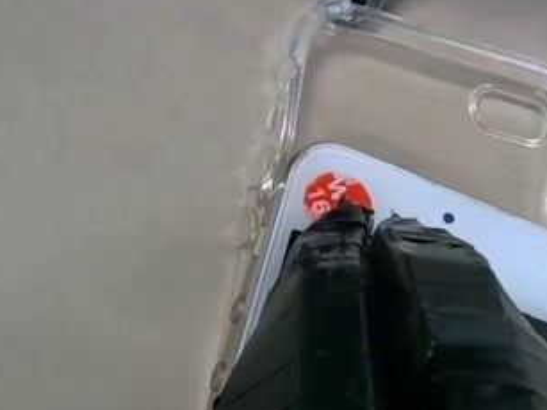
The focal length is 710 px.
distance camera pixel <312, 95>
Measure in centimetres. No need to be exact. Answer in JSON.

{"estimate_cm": 11}

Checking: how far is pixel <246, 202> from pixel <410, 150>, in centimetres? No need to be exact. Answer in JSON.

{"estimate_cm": 3}

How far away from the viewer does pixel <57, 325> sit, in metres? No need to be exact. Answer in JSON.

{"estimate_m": 0.10}

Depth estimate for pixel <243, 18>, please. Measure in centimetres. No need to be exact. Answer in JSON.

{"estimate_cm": 12}

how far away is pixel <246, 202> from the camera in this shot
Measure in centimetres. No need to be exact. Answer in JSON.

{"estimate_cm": 11}

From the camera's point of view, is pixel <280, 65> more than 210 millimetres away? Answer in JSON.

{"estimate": false}

